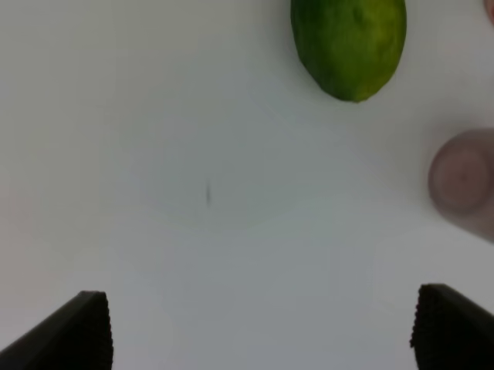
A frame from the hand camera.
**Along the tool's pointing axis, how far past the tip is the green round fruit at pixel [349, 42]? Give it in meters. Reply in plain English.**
In the gripper's forward direction, the gap from the tips to the green round fruit at pixel [349, 42] measures 0.146 m.

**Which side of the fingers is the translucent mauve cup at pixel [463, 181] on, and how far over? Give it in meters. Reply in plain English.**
The arm's lateral step to align the jaws with the translucent mauve cup at pixel [463, 181] is 0.117 m right.

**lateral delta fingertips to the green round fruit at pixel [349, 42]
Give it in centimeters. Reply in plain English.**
With respect to the gripper tips, the lateral displacement of the green round fruit at pixel [349, 42] is 4.7 cm right.

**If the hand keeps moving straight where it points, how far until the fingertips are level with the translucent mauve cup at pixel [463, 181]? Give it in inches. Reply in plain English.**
Along where the gripper points, the separation between its tips and the translucent mauve cup at pixel [463, 181] is 5.6 in.

